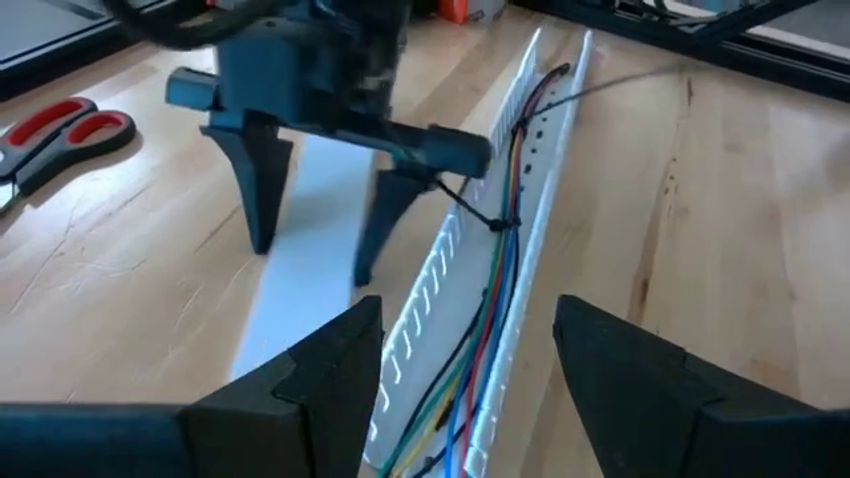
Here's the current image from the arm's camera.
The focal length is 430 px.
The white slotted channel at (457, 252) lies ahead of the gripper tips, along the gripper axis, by 0.170 m.
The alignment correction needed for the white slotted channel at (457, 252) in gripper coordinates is 0.009 m right and 0.048 m down.
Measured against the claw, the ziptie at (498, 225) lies right.
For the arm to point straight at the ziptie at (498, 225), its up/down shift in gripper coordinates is 0.036 m down.
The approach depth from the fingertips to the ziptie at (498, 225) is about 0.193 m.
